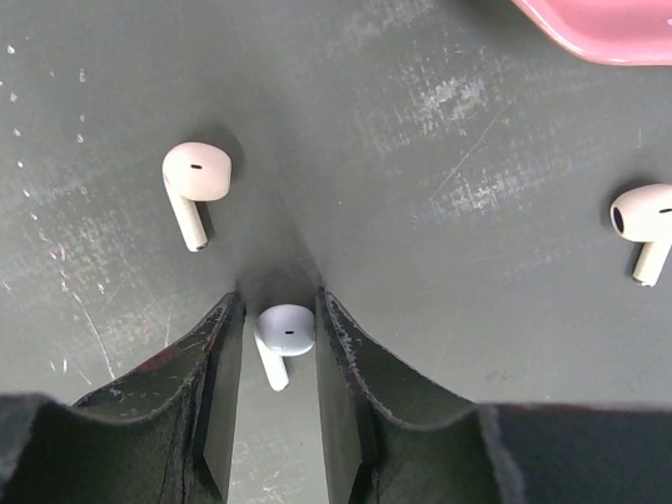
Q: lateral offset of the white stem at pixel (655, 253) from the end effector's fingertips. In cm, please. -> right by 10.7cm
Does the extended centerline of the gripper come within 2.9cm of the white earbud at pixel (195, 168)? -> no
